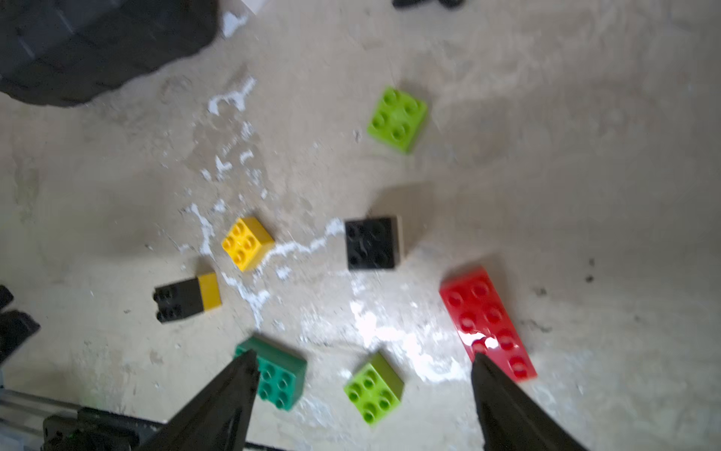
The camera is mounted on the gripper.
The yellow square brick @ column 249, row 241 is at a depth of 21.3 cm.
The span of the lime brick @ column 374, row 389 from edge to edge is 3.7 cm.
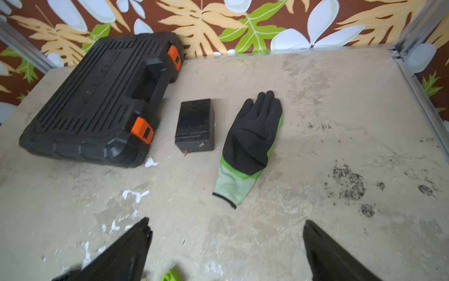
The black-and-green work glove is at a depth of 32.7 cm.
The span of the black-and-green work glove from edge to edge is 8.9 cm.
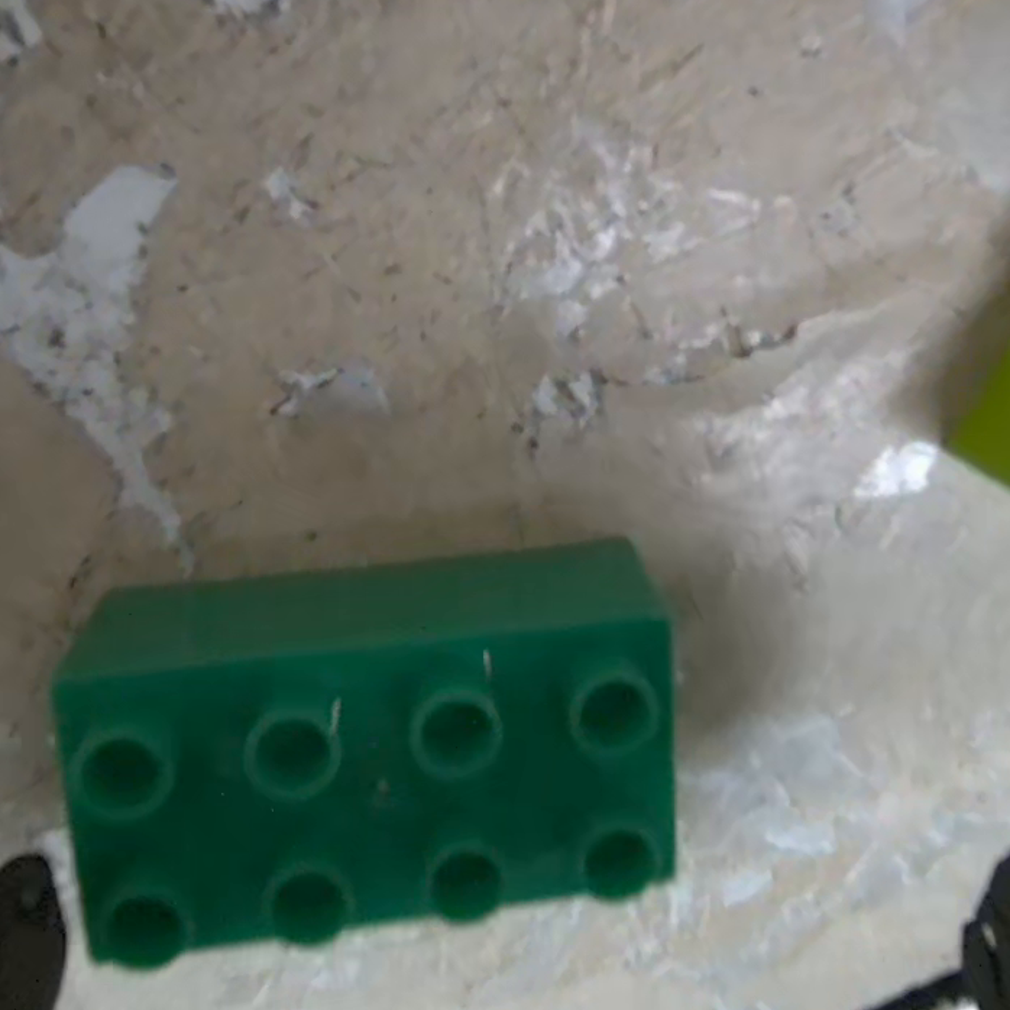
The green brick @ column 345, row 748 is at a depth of 10.0 cm.
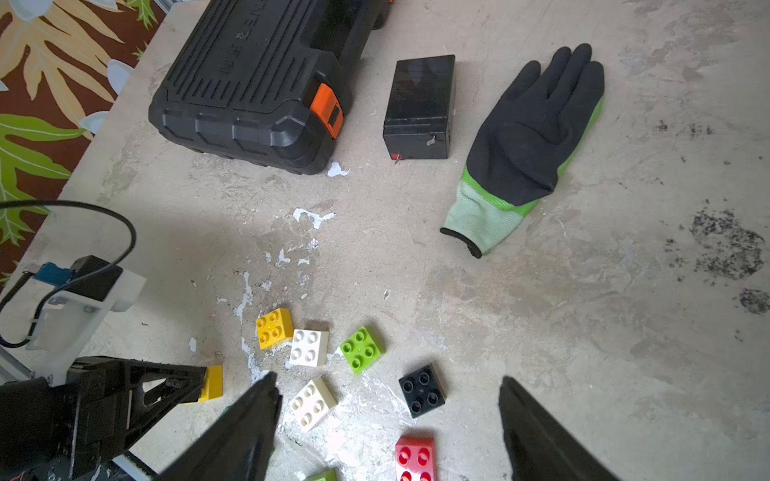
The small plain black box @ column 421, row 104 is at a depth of 29.4 cm.
